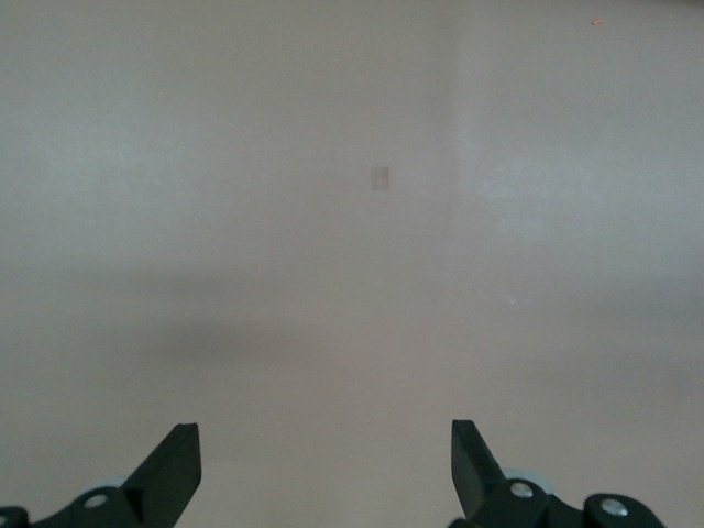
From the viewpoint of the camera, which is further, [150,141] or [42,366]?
[42,366]

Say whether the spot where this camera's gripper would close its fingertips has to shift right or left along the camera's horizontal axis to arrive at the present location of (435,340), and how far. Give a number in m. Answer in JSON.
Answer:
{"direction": "right", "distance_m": 0.120}

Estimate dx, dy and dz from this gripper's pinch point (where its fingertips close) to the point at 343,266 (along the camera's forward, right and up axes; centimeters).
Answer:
(40.9, -0.5, 6.5)

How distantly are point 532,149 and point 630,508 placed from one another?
535 millimetres

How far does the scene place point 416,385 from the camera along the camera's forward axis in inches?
23.41

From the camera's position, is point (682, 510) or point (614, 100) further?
point (682, 510)

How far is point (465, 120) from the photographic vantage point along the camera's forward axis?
1.803ft

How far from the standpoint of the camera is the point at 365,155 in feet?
1.821

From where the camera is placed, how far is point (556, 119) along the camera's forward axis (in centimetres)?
55.0

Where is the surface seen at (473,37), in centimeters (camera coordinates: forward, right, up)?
(53.7, 15.0, 29.3)

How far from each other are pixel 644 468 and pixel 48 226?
897 millimetres

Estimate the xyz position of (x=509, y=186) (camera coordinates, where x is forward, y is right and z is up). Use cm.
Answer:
(56.0, 20.4, 10.9)

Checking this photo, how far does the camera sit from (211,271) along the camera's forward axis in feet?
1.882

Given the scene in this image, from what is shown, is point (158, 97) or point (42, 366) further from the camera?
point (42, 366)

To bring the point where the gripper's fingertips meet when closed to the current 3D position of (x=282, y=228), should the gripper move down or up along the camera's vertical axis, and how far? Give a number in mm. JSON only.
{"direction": "up", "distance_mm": 116}

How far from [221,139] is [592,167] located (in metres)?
0.487

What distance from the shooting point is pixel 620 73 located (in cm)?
54.3

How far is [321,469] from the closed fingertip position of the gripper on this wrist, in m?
0.502

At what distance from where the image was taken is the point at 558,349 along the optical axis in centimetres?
58.8

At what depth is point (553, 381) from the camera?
59.4cm

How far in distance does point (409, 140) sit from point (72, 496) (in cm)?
69.4

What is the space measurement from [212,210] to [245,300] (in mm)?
128

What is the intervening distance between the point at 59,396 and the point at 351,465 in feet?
1.388

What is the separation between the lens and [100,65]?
21.25 inches

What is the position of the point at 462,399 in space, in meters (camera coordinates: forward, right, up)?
(0.597, 0.150, -0.184)
